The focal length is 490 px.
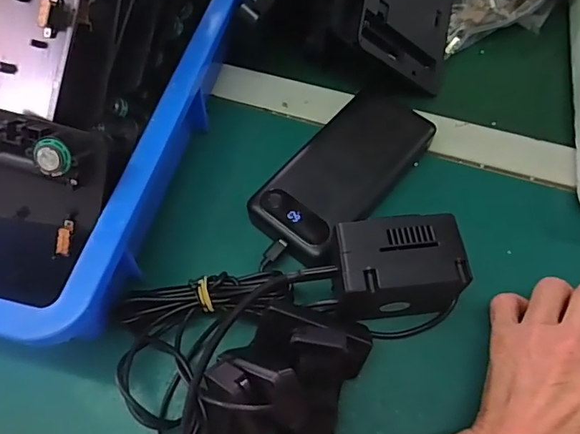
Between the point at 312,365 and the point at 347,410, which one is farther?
the point at 347,410

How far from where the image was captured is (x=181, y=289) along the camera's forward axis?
32.6 centimetres

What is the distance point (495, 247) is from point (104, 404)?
0.307m

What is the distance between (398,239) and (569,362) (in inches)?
4.33

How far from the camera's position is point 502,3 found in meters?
0.447

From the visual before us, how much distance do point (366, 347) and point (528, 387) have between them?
91 mm

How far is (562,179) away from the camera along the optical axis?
0.390 metres

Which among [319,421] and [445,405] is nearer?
[319,421]

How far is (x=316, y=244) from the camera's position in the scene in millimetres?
345

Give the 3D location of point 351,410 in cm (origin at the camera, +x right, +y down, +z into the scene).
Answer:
(3.9, 12.3, 31.6)

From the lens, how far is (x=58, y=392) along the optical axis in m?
0.324

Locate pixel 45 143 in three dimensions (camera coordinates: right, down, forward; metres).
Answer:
(-0.130, -0.040, 0.260)

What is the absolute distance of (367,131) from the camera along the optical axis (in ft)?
1.256

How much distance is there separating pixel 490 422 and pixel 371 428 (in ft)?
0.239

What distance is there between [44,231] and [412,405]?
25.1cm

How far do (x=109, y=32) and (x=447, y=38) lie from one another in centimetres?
30.9

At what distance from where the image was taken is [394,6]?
40.3cm

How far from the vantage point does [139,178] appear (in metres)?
0.298

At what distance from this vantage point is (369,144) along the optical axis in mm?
380

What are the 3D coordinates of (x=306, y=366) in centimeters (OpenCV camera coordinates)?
(0.9, 8.5, 28.0)

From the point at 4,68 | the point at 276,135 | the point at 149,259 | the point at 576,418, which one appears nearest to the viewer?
the point at 576,418

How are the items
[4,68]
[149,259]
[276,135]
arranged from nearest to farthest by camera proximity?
[4,68]
[149,259]
[276,135]

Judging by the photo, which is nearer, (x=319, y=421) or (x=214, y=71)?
(x=319, y=421)
